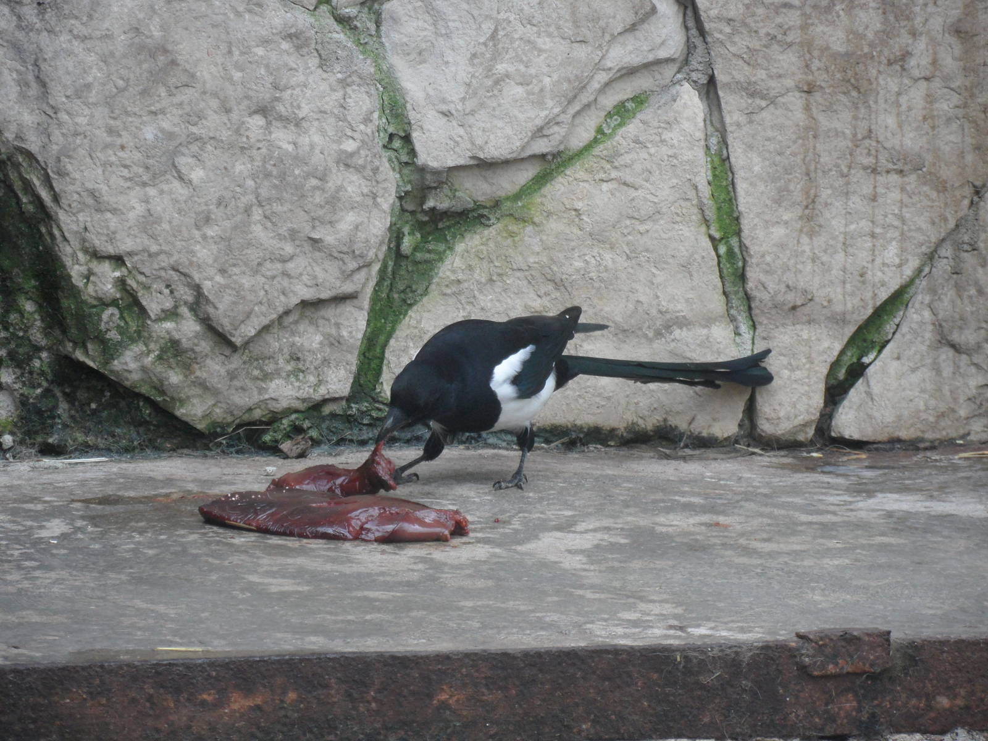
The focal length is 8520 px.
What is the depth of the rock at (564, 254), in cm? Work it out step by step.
Edge pixels: (386, 350), (750, 350)
Physical size ~ 35.5 cm
Apparent size = 750 - 386 = 364 px
Depth = focal length * physical size / apparent size = 8520 * 35.5 / 364 = 830.9 cm
